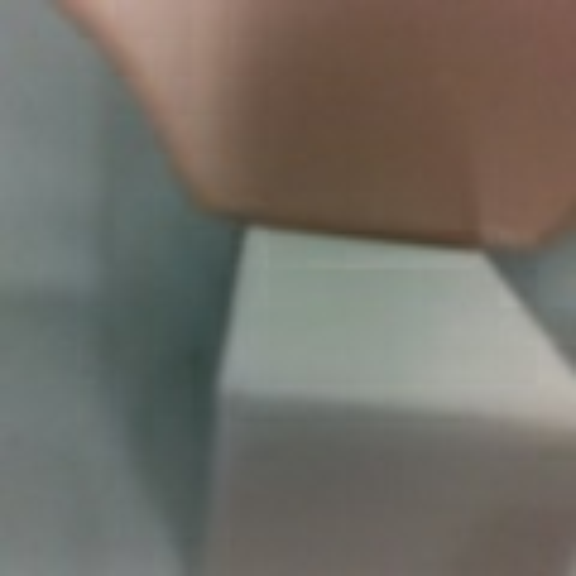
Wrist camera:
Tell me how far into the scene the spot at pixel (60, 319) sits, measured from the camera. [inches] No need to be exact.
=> 3
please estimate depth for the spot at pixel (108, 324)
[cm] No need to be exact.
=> 8
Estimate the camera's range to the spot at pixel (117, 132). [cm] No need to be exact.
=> 7
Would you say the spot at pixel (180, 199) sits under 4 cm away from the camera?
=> No
